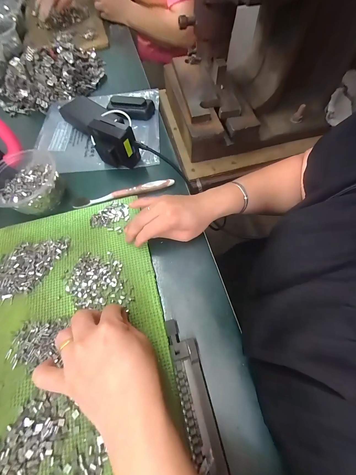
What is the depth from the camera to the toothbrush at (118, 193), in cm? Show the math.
Opposite edges: (72, 205), (174, 182)
Real size across the line of sight ≈ 18.8 cm
Size in pixels = √((174 - 72)² + (205 - 182)²) = 105 px
Focal length ≈ 190 px
Depth = focal length · real size / size in pixels = 190 · 18.8 / 105 = 34.0 cm
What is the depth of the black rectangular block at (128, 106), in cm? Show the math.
Opposite edges: (107, 104), (155, 110)
Real size across the line of sight ≈ 10.9 cm
Size in pixels = √((155 - 107)² + (110 - 104)²) = 48 px
Depth = focal length · real size / size in pixels = 190 · 10.9 / 48 = 43.1 cm
